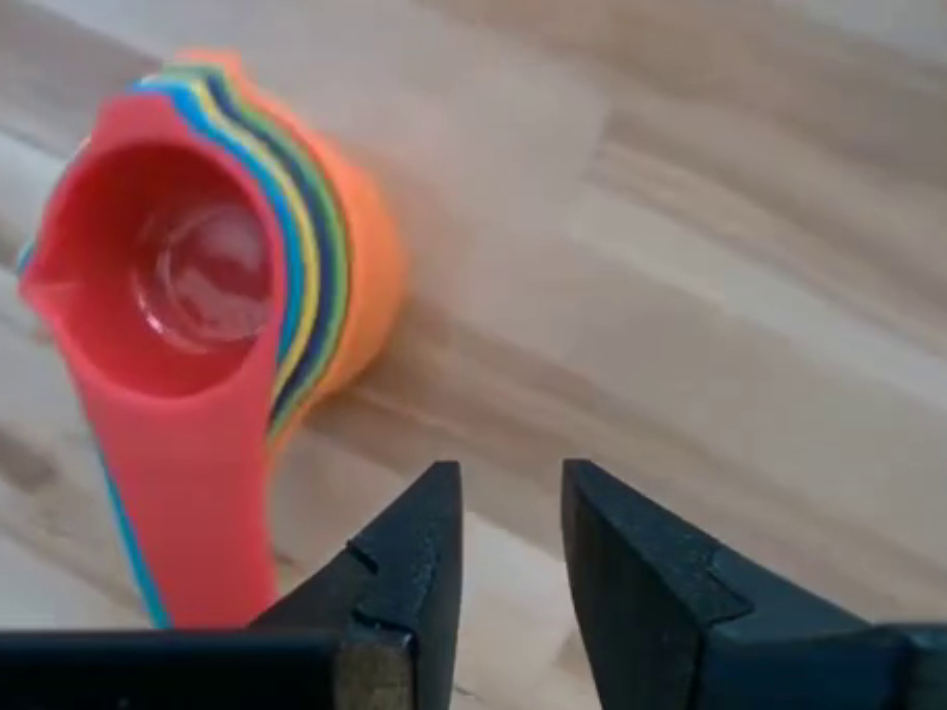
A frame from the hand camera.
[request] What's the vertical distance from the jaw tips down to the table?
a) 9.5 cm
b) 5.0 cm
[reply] a)
